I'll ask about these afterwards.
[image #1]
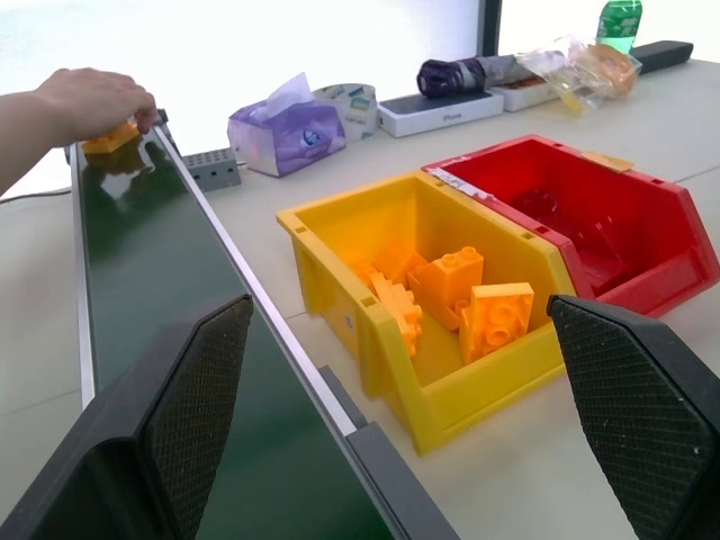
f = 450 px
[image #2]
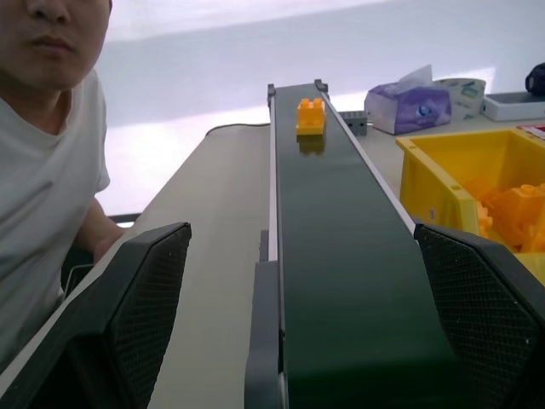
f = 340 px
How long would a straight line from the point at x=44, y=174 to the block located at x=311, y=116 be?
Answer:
0.365 metres.
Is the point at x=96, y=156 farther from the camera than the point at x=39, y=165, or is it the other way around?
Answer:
The point at x=96, y=156.
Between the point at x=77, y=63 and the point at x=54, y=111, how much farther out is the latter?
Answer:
0.088 metres.
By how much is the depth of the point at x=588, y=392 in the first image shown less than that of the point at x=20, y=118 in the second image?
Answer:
0.313 metres.
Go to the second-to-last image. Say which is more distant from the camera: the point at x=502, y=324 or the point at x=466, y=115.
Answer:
The point at x=466, y=115.
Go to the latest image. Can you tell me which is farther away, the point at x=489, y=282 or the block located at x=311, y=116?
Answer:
The block located at x=311, y=116.
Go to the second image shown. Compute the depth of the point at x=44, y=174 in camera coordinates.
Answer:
0.450 metres.
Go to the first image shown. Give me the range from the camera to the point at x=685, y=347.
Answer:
0.071 metres.
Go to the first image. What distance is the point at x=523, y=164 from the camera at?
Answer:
0.388 metres.
